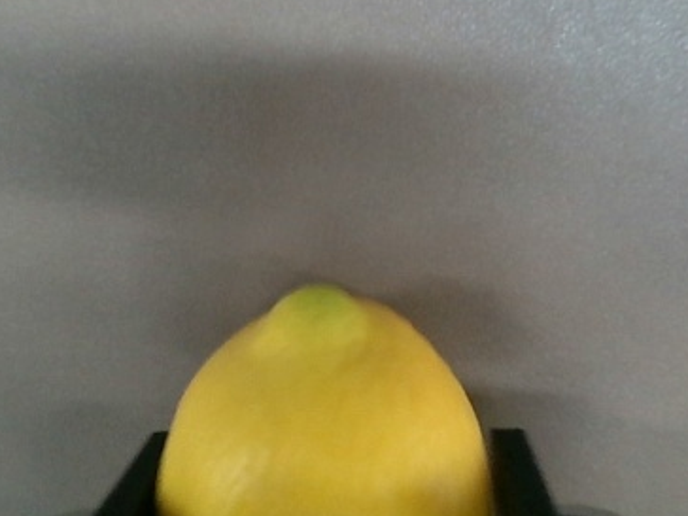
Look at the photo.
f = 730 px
Prompt: From the camera, how far is the lemon at (326, 467)?
Response: 12.0 cm

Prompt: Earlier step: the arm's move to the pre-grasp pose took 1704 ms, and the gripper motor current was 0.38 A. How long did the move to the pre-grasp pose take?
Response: The move to the pre-grasp pose took 1704 ms.

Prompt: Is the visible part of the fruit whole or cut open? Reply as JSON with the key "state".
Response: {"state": "whole"}

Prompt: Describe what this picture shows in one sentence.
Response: A yellow lemon with a greenish tip sits at the bottom of the view between two dark gripper fingers, against a plain grey surface with soft shadows.

Prompt: Distance to the spot at pixel (137, 242) exceeds distance to the spot at pixel (378, 403) by how much?
Response: 4.3 cm

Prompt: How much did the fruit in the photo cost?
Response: The photo doesn't show what the fruit cost, so I can't tell.

